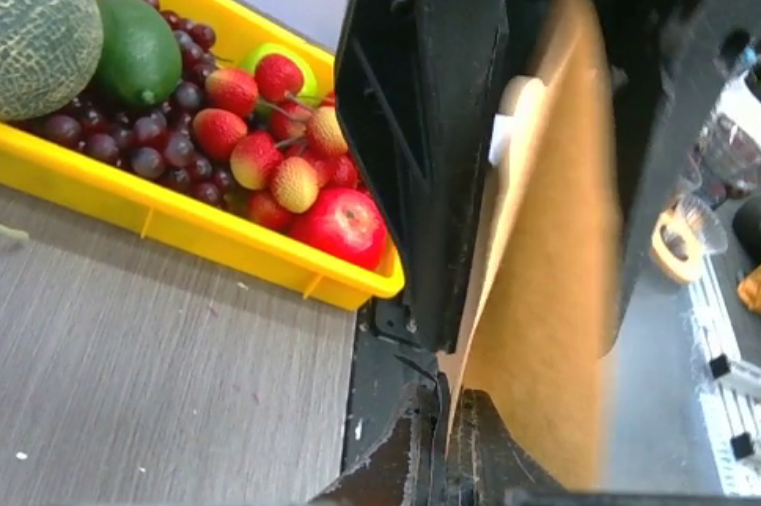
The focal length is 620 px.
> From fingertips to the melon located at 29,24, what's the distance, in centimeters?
approximately 34cm
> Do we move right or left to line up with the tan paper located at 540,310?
right
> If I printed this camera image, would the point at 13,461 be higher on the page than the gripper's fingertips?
no
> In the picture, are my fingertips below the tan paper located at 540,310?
yes
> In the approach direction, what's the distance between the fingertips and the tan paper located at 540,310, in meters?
approximately 0.01m
